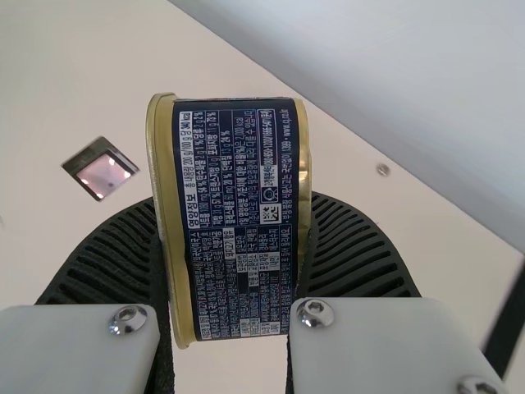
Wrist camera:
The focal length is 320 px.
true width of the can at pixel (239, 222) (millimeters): 46
